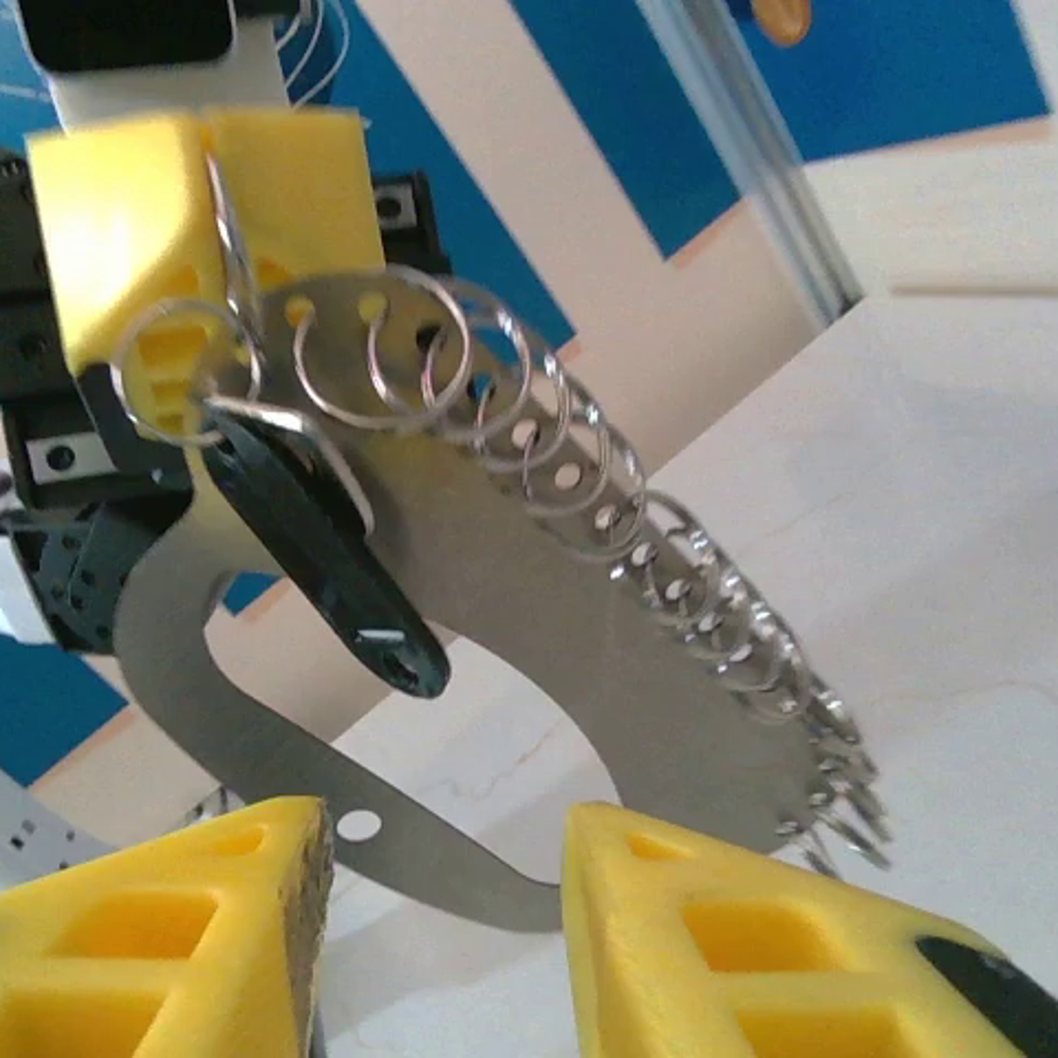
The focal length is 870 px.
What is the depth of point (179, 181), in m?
0.108
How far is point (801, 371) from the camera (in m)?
0.770
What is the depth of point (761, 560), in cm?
60.3
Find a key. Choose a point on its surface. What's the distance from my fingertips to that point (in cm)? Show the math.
Where the fingertips would meet: at (446, 838), depth ≈ 9.4 cm
Key: at (333, 563), depth ≈ 11.5 cm
Forward = object depth − fingertip depth = 11.5 − 9.4 = 2.1 cm
Right of the fingertips ≈ -1.5 cm
Down from the fingertips ≈ -2.9 cm
Straight-line distance = √(forward² + right² + down²) = √(2.1² + (-1.5)² + (-2.9)²) = 3.9 cm
